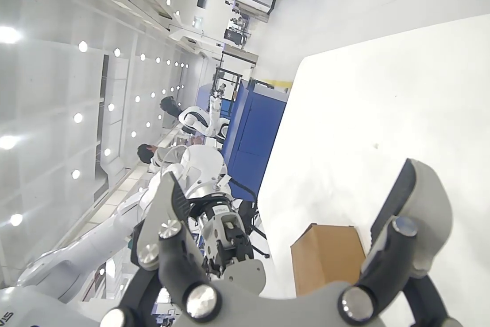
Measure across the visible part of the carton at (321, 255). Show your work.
Physical size ≈ 11.2 cm
Edges: (291, 263), (362, 246)
Size in pixels = √((362 - 291)² + (263 - 246)²) = 73 px
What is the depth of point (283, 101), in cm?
108.2
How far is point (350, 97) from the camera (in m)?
0.432
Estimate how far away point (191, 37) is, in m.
5.837
